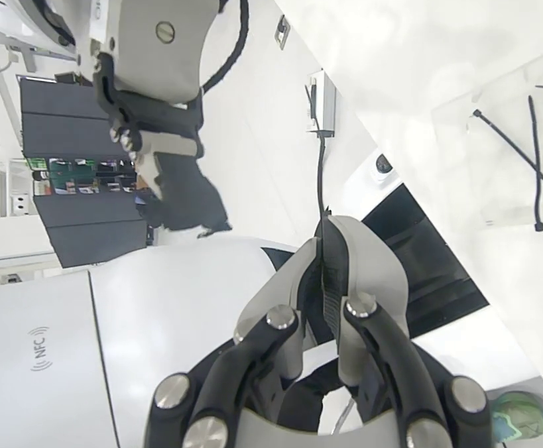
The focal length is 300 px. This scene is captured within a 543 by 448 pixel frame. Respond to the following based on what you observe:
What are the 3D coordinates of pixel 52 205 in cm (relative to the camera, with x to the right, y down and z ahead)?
(-267.5, -21.4, 428.7)

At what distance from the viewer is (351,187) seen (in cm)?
78.0

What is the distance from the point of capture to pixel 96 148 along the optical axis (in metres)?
4.339

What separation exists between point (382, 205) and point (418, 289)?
0.715 feet

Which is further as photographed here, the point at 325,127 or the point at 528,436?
the point at 325,127

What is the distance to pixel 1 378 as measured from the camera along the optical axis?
0.902ft

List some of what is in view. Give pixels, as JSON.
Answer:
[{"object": "thin black zip tie", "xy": [321, 169]}]

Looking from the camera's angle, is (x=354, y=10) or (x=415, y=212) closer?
(x=354, y=10)

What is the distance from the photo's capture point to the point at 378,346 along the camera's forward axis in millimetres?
67

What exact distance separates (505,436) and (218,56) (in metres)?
2.718

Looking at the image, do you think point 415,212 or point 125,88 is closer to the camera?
point 125,88

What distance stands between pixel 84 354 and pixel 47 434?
6.4 centimetres

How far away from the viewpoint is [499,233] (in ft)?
0.649

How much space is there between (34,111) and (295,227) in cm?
391.9

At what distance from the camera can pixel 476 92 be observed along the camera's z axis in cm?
20.6

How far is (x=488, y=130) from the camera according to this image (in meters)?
0.200

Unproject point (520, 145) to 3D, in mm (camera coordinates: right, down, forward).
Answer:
(176, -56, 182)

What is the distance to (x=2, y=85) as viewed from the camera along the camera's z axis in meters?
4.475
